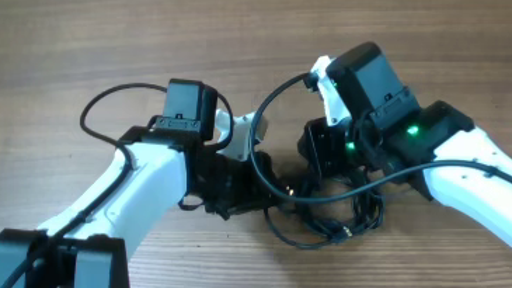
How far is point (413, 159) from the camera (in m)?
0.568
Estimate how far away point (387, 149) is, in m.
0.606
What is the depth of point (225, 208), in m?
0.811
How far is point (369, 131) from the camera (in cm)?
67.1
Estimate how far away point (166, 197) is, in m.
0.610
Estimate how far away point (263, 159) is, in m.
0.790
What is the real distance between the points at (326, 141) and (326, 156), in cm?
1.8
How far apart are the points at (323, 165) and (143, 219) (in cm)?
23.2
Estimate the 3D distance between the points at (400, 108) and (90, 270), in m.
0.325
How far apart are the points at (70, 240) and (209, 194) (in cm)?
29.3
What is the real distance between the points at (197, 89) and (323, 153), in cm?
15.9
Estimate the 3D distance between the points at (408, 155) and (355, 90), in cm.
10.3
